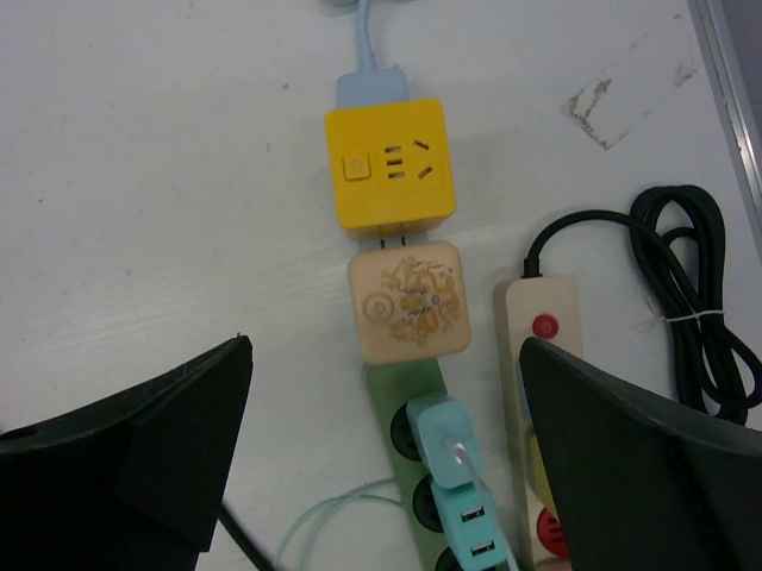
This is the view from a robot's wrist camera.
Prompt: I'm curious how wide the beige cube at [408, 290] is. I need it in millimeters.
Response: About 54 mm

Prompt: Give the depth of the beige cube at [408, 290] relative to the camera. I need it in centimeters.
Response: About 22.8 cm

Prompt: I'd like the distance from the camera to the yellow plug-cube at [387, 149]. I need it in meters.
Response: About 0.227 m

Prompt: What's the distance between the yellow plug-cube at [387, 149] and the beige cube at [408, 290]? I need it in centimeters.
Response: About 7.0 cm

